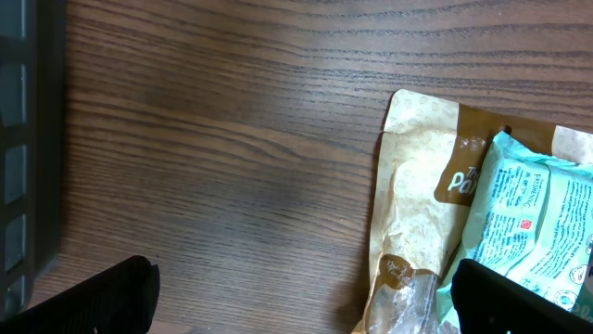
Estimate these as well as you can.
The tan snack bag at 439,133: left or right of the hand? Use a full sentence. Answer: In this image, the tan snack bag at 439,133 sits on the gripper's right.
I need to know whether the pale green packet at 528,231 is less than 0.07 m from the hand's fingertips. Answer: no
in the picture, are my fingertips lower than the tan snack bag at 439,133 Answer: Yes.
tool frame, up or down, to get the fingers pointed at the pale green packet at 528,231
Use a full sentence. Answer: To aim directly at the pale green packet at 528,231, the end effector must shift, in its own frame, down.
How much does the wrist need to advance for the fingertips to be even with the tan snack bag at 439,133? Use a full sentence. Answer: Depth-wise, along the approach, the tan snack bag at 439,133 lies in front of the fingers by 0.11 m.
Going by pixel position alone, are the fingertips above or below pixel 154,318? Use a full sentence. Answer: In the image, the fingertips are above pixel 154,318.
